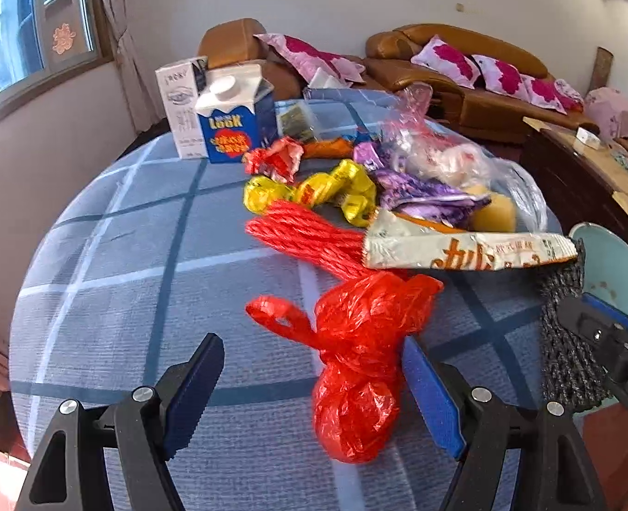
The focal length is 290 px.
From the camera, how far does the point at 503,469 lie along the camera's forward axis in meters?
0.086

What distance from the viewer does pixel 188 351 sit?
155mm

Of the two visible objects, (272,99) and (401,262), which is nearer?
(401,262)

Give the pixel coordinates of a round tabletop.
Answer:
(135, 256)

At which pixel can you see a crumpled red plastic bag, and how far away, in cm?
(361, 357), 11.0 cm

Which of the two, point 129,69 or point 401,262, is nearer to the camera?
point 401,262

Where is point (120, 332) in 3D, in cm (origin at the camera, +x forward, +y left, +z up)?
(16.3, 13.7, -5.3)

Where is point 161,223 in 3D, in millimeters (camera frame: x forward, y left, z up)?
(246, 146, 32)

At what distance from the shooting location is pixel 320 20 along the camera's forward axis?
1775 millimetres

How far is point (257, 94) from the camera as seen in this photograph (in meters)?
0.266

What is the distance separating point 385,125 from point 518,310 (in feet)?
0.794

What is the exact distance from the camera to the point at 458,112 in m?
1.529

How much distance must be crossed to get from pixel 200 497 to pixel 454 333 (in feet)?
0.541

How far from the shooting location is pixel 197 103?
267mm

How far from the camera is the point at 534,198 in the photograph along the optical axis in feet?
0.615

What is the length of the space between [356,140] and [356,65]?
1.837 meters

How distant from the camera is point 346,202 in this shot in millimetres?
224

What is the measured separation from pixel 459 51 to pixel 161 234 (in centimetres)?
258.0

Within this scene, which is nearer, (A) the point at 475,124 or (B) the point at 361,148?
(B) the point at 361,148
